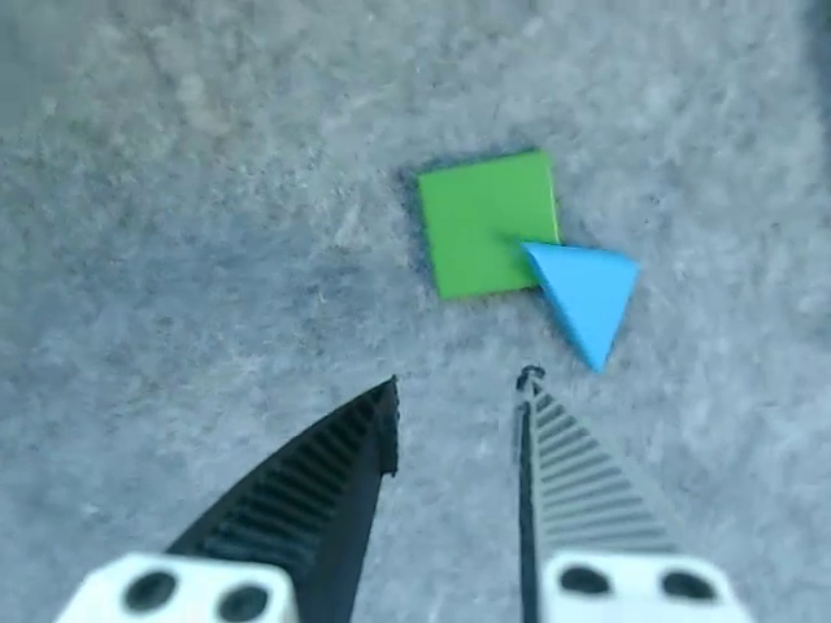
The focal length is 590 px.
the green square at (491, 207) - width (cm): 3.4
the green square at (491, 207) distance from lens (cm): 15.6
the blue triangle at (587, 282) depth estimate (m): 0.155
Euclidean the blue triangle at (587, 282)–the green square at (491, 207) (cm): 3.2
